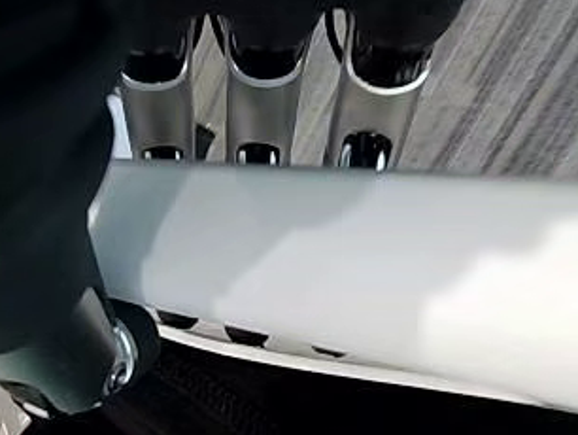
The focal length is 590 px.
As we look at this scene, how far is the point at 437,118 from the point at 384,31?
67.9cm

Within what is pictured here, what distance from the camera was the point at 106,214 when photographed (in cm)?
10.0

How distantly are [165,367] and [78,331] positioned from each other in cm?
7.9

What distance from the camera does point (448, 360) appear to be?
0.080m

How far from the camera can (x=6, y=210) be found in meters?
0.059

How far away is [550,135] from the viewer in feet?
2.204

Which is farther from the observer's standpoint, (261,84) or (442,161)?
(442,161)

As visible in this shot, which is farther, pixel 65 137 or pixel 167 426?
pixel 167 426

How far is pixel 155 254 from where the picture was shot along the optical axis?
0.096m

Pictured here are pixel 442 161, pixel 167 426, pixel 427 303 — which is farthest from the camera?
pixel 442 161

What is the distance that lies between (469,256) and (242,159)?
0.263ft

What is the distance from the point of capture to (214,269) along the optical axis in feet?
0.302

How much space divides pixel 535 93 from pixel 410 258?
66.8 centimetres

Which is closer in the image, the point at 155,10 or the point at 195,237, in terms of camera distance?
the point at 155,10

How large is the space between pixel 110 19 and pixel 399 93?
6.8 cm

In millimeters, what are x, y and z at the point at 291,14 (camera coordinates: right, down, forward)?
(0, -25, 82)

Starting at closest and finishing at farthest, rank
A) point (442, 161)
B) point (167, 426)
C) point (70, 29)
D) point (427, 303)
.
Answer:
point (70, 29) < point (427, 303) < point (167, 426) < point (442, 161)

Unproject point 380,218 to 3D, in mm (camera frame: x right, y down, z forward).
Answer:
(12, 0, 82)

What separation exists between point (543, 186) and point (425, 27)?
0.031m

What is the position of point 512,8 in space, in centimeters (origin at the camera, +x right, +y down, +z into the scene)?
(23.2, -21.3, 73.1)

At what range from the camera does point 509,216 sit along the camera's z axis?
0.245 ft

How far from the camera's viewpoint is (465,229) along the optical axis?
7.7cm

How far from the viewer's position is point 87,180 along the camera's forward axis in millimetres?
71
